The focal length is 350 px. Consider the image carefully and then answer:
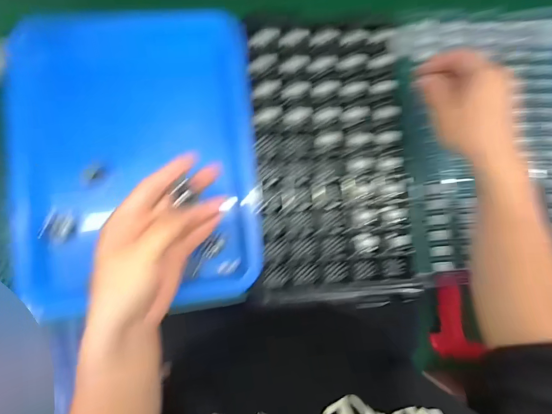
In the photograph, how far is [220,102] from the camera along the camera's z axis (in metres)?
0.43

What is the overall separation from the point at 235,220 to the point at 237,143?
0.09 m

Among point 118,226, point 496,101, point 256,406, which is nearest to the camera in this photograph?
point 118,226

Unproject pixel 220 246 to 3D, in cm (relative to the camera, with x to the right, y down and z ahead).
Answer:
(-6.7, 4.7, 42.1)

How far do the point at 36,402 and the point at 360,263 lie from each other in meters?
0.40

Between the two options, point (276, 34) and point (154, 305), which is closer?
point (154, 305)

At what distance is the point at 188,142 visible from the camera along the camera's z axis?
1.437ft

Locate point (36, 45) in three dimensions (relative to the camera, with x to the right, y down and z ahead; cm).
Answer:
(-27.2, -18.3, 39.8)

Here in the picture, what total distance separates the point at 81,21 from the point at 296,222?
34.9 cm

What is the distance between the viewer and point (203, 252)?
42.0 cm

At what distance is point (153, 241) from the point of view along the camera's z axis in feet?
0.96

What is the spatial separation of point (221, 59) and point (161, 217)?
22.2 cm

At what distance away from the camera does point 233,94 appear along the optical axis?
419 millimetres

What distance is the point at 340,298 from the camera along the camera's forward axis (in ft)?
1.44

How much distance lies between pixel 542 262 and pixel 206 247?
1.192ft

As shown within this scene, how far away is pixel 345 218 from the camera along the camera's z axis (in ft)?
1.42

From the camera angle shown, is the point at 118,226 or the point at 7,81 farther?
the point at 7,81

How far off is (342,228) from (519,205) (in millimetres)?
187

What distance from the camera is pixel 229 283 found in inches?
16.14

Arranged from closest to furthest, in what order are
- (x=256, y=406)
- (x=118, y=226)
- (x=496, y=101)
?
(x=118, y=226) → (x=496, y=101) → (x=256, y=406)

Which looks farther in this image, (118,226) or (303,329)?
(303,329)

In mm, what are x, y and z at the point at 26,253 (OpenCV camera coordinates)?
(-270, 51, 378)

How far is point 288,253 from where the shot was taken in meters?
0.44
